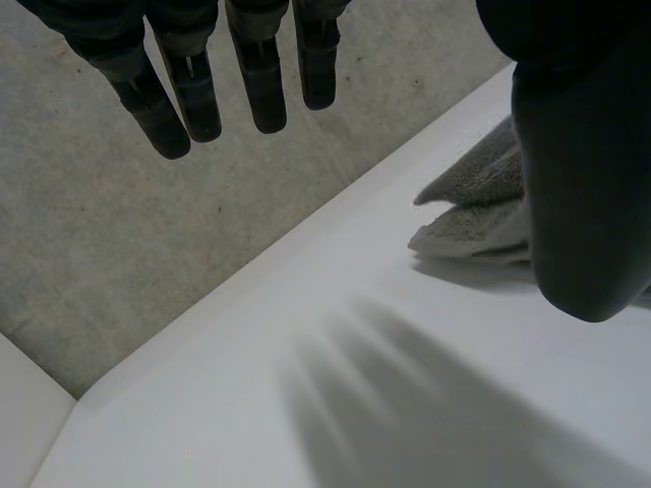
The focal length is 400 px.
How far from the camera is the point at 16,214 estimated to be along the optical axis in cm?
56.8

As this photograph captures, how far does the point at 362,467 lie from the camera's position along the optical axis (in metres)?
0.196

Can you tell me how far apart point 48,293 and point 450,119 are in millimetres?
705

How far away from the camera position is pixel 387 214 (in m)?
0.487

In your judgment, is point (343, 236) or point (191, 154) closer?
point (343, 236)

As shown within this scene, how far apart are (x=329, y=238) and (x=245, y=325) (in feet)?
0.531

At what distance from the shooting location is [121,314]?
63.1 centimetres

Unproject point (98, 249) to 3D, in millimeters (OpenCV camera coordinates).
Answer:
(-350, 3, 608)

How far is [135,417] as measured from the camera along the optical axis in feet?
1.380

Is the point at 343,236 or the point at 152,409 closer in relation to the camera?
the point at 152,409

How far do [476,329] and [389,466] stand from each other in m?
0.090

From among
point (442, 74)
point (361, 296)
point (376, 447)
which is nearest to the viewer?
point (376, 447)

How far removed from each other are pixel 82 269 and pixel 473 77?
76.1 cm

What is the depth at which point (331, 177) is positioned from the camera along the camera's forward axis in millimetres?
703

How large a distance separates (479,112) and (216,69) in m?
0.419

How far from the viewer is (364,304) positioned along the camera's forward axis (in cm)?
33.3

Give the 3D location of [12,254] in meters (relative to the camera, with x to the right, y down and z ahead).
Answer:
(-0.456, 0.011, 0.574)

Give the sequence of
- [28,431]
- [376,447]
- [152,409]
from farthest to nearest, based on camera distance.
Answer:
[28,431] → [152,409] → [376,447]

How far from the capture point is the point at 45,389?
57.1cm

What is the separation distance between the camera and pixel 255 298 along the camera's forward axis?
51.0 cm

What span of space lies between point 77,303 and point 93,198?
16.3cm

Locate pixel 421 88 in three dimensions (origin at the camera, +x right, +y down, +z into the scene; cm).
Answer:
(17.5, -29.2, 73.1)

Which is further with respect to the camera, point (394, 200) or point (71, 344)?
point (71, 344)
